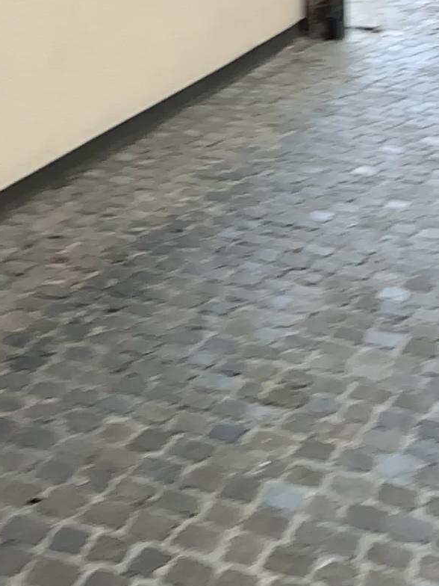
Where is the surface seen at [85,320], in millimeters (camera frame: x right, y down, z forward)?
(-377, 78, 3364)

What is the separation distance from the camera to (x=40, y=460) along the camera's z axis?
2.72 meters

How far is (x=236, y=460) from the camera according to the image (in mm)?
2731

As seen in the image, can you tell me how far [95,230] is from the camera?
3.95 meters

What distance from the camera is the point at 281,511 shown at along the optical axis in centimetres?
255

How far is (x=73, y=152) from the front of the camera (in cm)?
463

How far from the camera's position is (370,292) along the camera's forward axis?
141 inches

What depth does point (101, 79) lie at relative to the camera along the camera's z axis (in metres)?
4.61

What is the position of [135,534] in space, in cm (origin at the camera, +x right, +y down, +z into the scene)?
(-17, 50, 247)

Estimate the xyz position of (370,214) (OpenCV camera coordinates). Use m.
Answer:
(0.53, -0.28, 4.15)

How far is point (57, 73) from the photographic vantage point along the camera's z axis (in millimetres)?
4314

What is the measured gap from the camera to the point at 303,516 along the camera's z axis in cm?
253
